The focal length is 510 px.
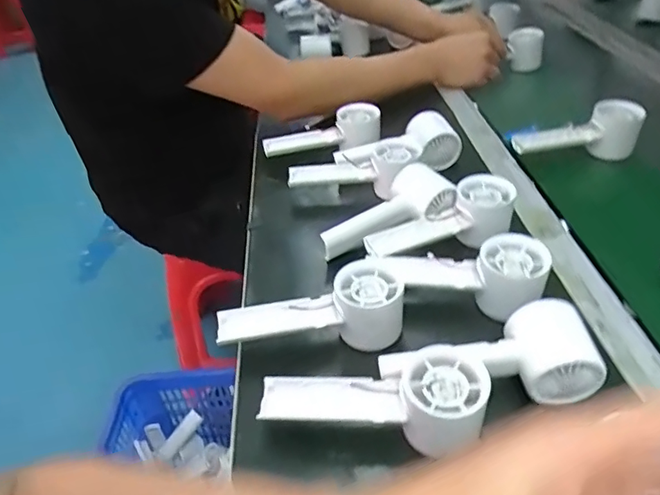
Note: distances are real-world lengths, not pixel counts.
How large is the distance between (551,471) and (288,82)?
66.9 centimetres

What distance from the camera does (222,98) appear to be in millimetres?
731

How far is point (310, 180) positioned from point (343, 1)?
24.71 inches

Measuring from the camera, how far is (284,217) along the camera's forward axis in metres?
0.613

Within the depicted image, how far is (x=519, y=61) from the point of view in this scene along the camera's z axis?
2.924 feet

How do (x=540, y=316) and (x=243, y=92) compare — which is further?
(x=243, y=92)

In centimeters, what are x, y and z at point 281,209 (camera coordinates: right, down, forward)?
(-5.9, -4.5, 61.1)

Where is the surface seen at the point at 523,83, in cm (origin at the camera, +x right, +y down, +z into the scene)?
(34.9, -29.7, 92.5)

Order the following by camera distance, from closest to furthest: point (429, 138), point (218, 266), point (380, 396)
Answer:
point (380, 396), point (429, 138), point (218, 266)

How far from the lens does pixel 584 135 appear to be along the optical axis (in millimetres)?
656

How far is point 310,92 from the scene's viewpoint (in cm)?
78.3

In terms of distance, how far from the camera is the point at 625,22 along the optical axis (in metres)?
1.158

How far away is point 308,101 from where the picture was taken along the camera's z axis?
79.8 cm

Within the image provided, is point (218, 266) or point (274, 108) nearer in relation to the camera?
point (274, 108)

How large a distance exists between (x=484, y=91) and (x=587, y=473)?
0.858 m

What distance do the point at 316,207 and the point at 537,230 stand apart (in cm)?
25.4

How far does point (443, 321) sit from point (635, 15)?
3.307 feet

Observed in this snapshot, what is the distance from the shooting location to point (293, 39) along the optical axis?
1193 mm

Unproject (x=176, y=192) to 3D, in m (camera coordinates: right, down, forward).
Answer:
(-0.279, -0.100, 0.924)

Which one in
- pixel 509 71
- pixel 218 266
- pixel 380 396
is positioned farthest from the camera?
pixel 218 266

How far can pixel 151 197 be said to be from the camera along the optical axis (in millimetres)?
936

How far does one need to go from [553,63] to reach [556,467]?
0.921 m

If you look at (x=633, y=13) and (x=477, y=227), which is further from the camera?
(x=633, y=13)
